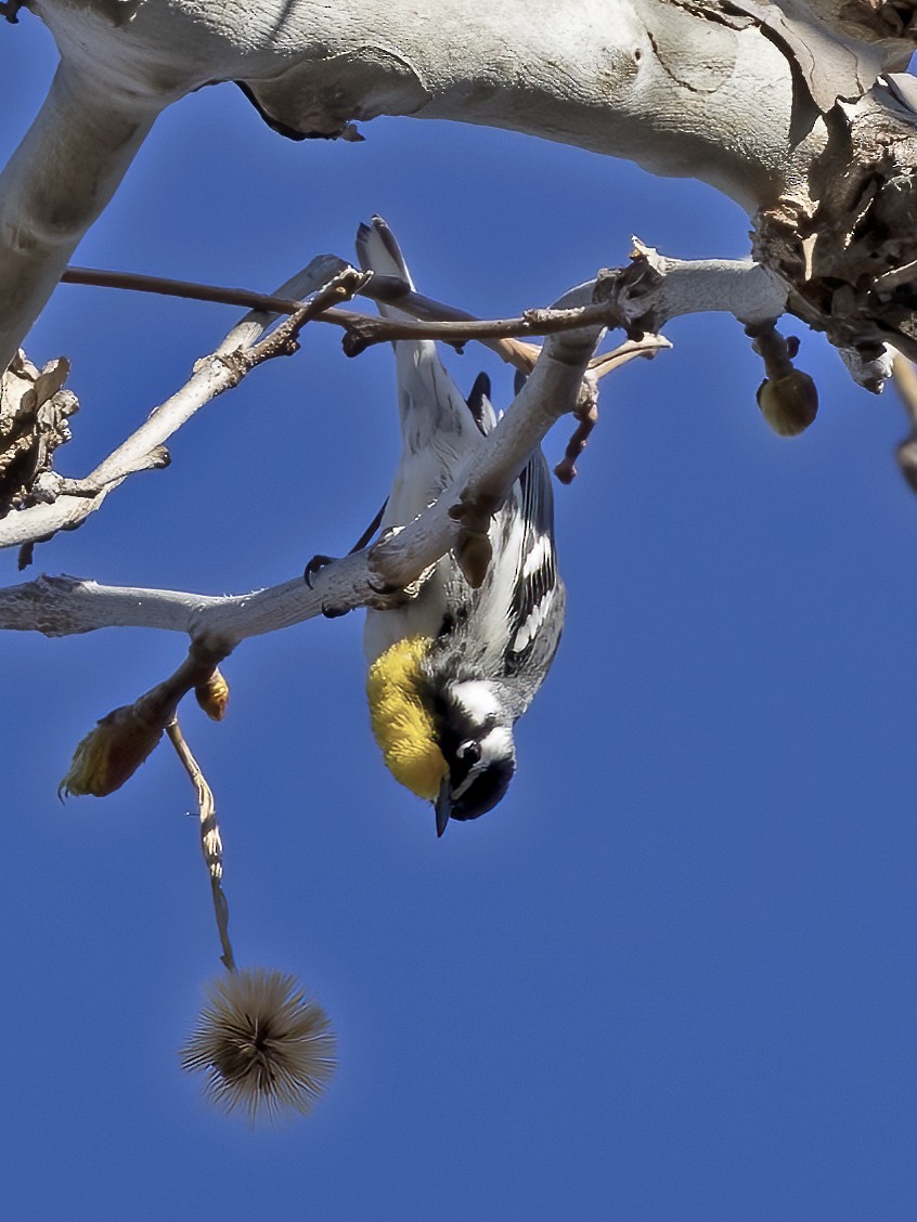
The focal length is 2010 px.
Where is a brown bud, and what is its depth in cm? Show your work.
Pixel: (111, 753)
Edges: (65, 797), (146, 719)
Size in pixels = √((146 - 65)² + (797 - 719)²) = 112 px
True size ≈ 1.9 cm
Depth = focal length × true size / size in pixels = 2010 × 1.9 / 112 = 34.1 cm
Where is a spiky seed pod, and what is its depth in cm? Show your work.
Pixel: (261, 1045)
Edges: (212, 980), (309, 1109)
Size in pixels = √((309 - 212)² + (1109 - 980)²) = 161 px
True size ≈ 2.8 cm
Depth = focal length × true size / size in pixels = 2010 × 2.8 / 161 = 35.0 cm
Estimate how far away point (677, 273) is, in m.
0.301
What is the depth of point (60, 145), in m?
0.263
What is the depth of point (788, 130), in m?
0.291
